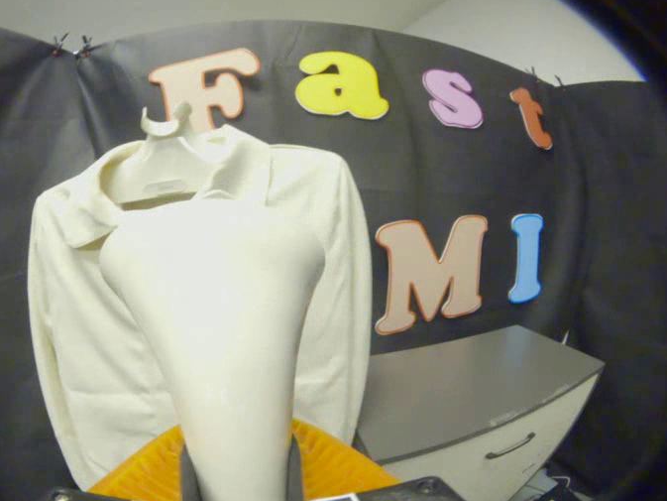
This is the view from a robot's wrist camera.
1. What's the camera's distance to point 289,116, in cm?
71.0 cm.
2. From the camera's viewpoint, is point 404,307 closer in than the cream shirt near 79,351?
No.
3. Distance of point 454,181 relative to the cream shirt near 79,351, in cm?
89.3 cm.
4. What depth does the camera see point 13,95 at, in cm?
36.9 cm.
